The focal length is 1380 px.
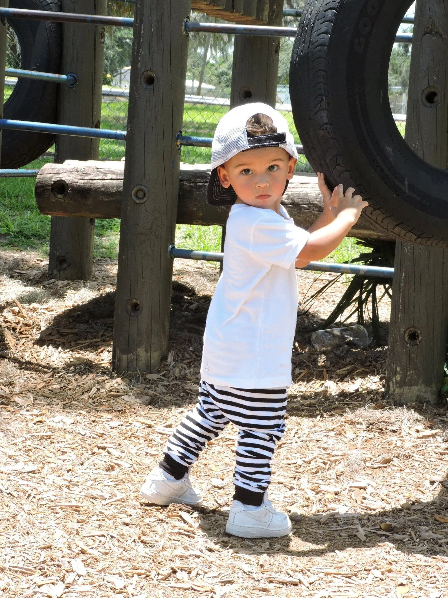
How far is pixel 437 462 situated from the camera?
5.11m

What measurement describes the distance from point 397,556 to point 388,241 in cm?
351

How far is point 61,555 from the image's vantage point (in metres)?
3.80

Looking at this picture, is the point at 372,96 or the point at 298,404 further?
the point at 298,404

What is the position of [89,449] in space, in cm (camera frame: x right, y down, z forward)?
(-51, 57, 524)

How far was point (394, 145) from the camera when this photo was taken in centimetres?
385

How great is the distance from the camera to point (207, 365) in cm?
417

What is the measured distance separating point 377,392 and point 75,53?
338cm

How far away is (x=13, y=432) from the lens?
540 cm

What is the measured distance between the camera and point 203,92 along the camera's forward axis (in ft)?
163

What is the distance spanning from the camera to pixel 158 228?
251 inches

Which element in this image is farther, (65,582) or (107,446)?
(107,446)

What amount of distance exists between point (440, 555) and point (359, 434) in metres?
1.63

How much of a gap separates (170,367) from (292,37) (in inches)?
65.8

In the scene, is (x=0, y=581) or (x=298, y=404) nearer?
(x=0, y=581)

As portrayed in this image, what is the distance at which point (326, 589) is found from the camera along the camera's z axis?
3.62 meters

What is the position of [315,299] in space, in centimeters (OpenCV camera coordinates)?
(58, 0, 876)

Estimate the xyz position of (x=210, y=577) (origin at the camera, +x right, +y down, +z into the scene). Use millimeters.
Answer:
(-36, 747, 3697)

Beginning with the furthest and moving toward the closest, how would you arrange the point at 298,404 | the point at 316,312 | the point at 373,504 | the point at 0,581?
the point at 316,312, the point at 298,404, the point at 373,504, the point at 0,581

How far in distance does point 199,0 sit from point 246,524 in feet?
11.3

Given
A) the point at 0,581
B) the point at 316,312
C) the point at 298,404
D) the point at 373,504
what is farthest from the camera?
the point at 316,312

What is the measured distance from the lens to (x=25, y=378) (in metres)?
6.52

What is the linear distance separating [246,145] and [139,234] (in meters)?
2.64
